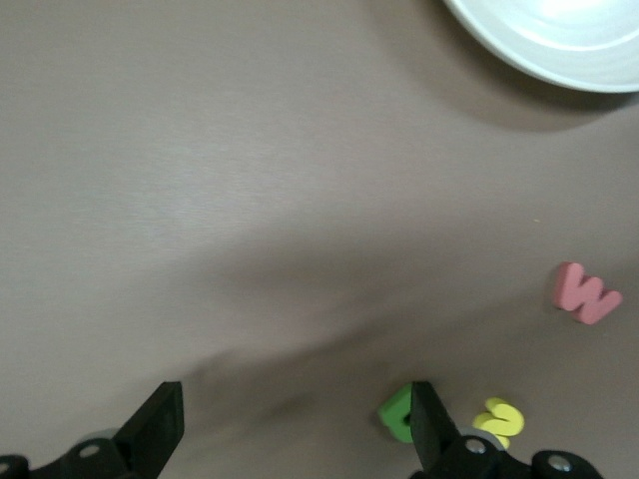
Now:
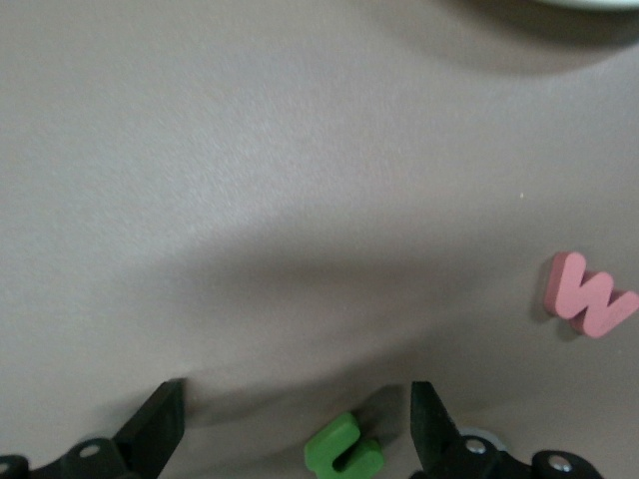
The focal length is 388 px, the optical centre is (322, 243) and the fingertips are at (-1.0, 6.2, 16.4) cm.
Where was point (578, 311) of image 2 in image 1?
[577, 306]
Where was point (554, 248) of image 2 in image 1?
[559, 259]
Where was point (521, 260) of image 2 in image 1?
[531, 267]
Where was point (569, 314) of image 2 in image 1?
[571, 308]
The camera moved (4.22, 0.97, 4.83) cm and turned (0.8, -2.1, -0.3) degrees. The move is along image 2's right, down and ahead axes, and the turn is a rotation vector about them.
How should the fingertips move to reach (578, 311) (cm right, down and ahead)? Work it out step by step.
In image 1: (577, 306)
Lens distortion: small
Without the rotation = (577, 306) rotated by (-0.8, 2.1, 0.3) degrees = (598, 315)
Parallax in x = 598 - 578 = 20 px
Pixels from centre = 598 - 322 = 276 px
Depth = (focal length * move right - pixels from centre * move ahead) / parallax = (388 * 4.22 - 276 * 4.83) / 20 = (1637.36 - 1333.08) / 20 = 304.28 / 20 = 15.2 cm
Right of the camera = (x - centre x) * depth / focal length = (578 - 322) * 15.2 / 388 = 10.0 cm
Down from the camera = (y - centre y) * depth / focal length = (311 - 243) * 15.2 / 388 = 2.7 cm
From the fingertips = (right, down, depth) - fingertips = (10.0, 2.7, 15.2) - (-1.0, 6.2, 16.4) = (11.0, -3.5, -1.2) cm
Would closing now pinch that exact spot? no
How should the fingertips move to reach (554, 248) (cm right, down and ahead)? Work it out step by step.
In image 1: (559, 259)
Lens distortion: small
Without the rotation = (559, 259) rotated by (-0.8, 2.1, 0.3) degrees = (579, 266)
Parallax in x = 579 - 554 = 25 px
Pixels from centre = 579 - 322 = 257 px
Depth = (focal length * move right - pixels from centre * move ahead) / parallax = (388 * 4.22 - 257 * 4.83) / 25 = (1637.36 - 1241.31) / 25 = 396.05 / 25 = 15.8 cm
Right of the camera = (x - centre x) * depth / focal length = (554 - 322) * 15.8 / 388 = 9.4 cm
Down from the camera = (y - centre y) * depth / focal length = (248 - 243) * 15.8 / 388 = 0.2 cm
From the fingertips = (right, down, depth) - fingertips = (9.4, 0.2, 15.8) - (-1.0, 6.2, 16.4) = (10.4, -6.0, -0.6) cm
Would closing now pinch that exact spot? no
